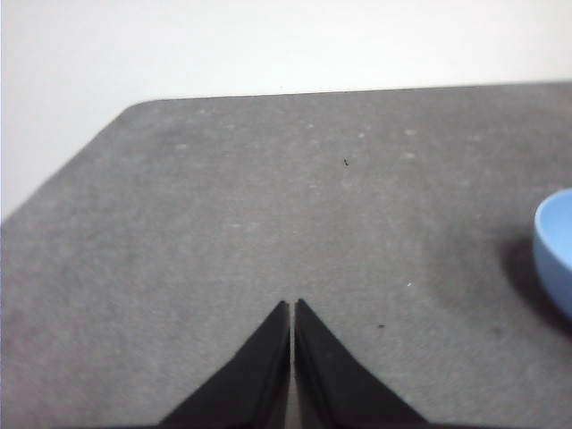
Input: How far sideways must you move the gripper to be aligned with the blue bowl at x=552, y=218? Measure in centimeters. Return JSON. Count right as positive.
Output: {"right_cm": 17.9}
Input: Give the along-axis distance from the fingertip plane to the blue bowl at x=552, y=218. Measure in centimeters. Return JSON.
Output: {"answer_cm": 15.9}
